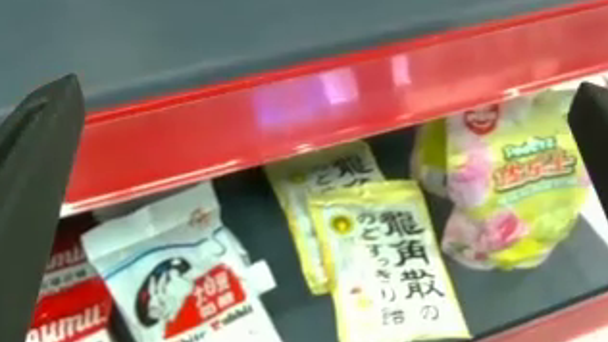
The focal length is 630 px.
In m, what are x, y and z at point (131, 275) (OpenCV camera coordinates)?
(-0.171, 0.103, 0.624)

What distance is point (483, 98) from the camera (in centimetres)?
31.4

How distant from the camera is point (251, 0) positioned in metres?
0.30

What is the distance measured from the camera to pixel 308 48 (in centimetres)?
27.9

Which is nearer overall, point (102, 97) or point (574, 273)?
point (102, 97)

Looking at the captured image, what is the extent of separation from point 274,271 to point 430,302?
0.17 metres

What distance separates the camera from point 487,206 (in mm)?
638

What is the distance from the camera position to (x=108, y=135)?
0.26 meters

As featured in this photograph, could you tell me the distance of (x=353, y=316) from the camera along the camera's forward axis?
2.089 feet

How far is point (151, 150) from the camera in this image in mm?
265

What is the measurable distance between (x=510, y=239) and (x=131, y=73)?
507 mm

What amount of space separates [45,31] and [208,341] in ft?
1.28

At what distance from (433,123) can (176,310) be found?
0.32m

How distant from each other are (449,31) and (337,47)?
0.183 feet

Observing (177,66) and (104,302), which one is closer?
(177,66)

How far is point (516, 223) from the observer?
0.66 meters

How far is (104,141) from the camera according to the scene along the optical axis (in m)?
0.26

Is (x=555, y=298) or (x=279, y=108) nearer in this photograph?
(x=279, y=108)

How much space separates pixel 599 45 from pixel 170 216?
1.517 feet

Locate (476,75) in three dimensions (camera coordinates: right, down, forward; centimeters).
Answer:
(8.3, -4.6, 30.6)

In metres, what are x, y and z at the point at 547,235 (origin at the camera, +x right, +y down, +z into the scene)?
(0.256, 0.067, 0.679)
